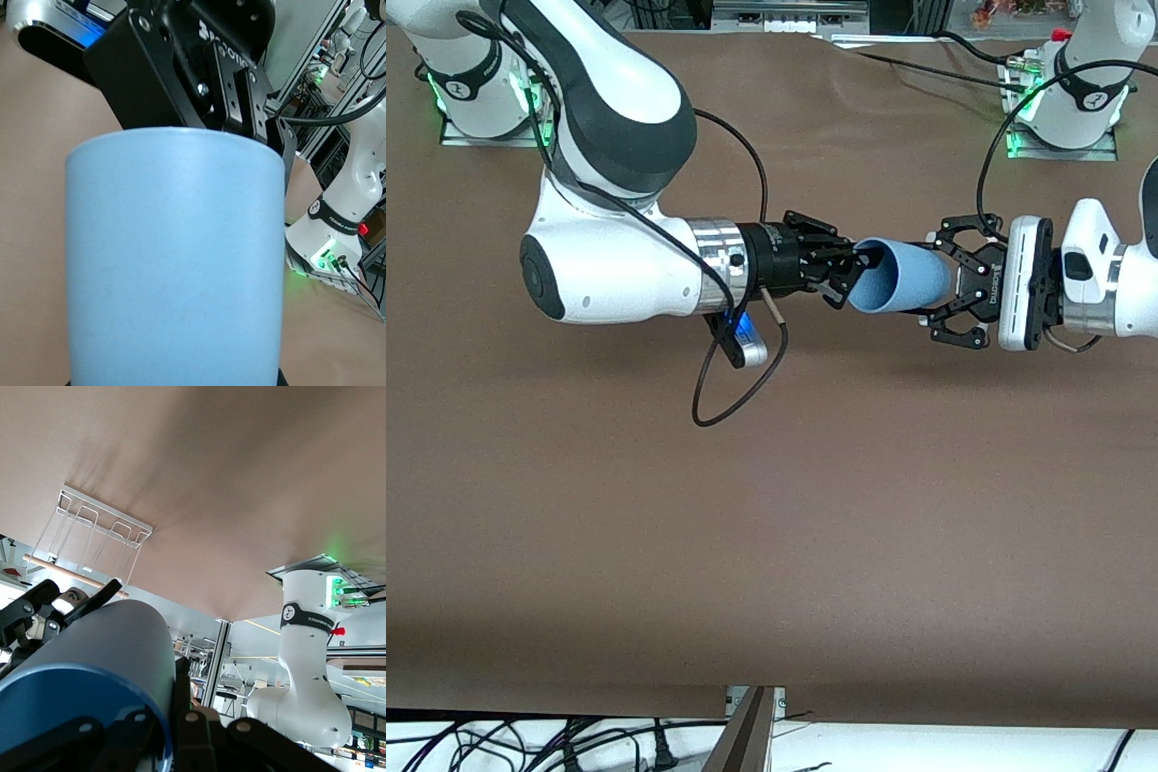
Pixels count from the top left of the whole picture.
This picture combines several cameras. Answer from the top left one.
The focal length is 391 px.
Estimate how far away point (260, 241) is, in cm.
11.4
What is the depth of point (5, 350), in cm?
47.6
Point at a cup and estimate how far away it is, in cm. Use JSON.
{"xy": [173, 293], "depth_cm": 10.2}
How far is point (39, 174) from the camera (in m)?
0.752
